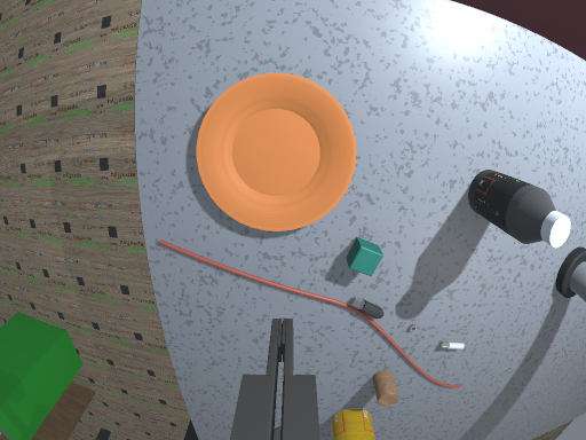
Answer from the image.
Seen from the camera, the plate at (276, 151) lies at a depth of 29.3 cm.
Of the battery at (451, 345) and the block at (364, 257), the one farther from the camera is the battery.
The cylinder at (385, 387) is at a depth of 36.4 cm.
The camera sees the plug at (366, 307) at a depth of 34.1 cm.
